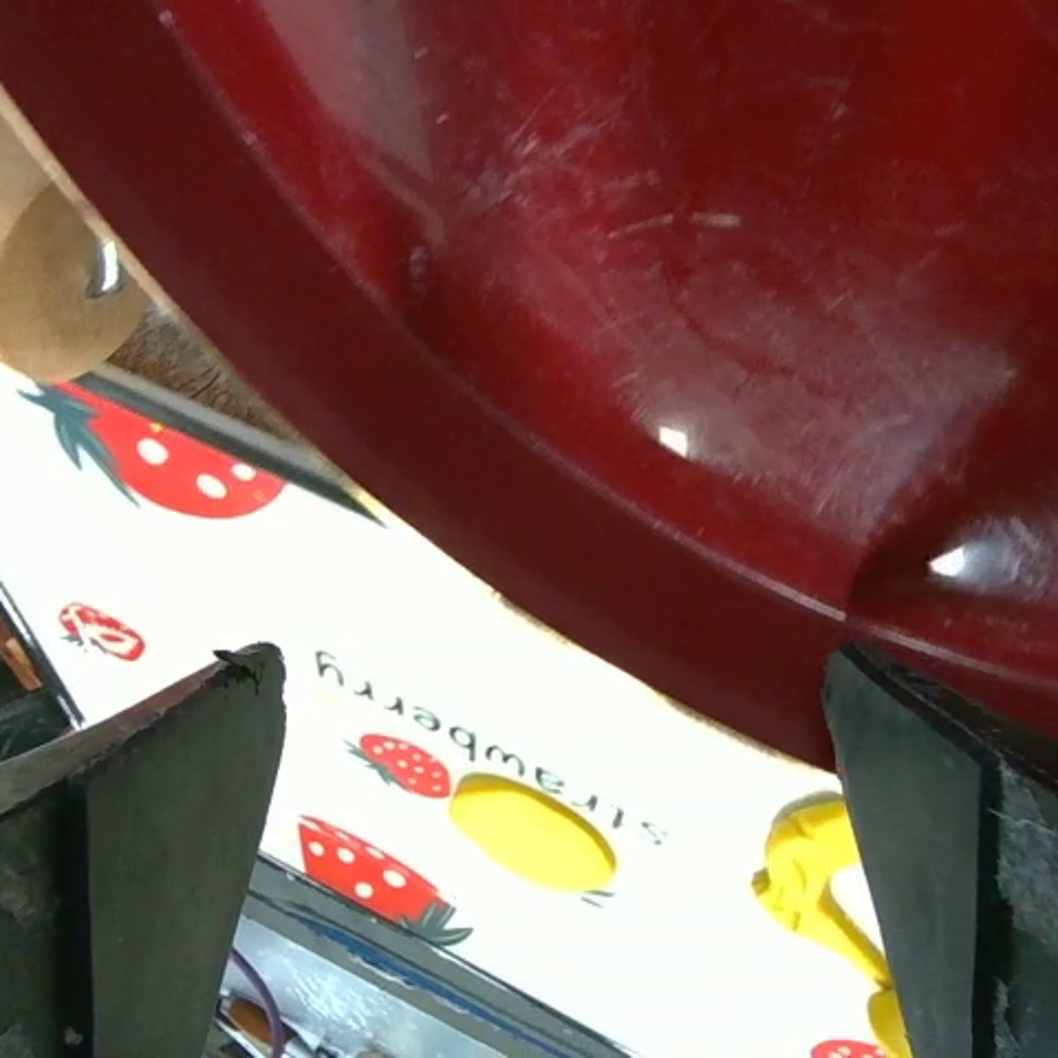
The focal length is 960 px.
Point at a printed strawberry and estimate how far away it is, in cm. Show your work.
Pixel: (353, 869)
Opposite edges: (299, 839), (470, 931)
Size in the image = √((470 - 299)² + (931 - 839)²) = 194 px
Actual size ≈ 7.9 cm
Depth = focal length · actual size / size in the image = 960 · 7.9 / 194 = 39.1 cm
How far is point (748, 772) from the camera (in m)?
0.20
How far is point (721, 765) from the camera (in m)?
0.21
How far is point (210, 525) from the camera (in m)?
0.23
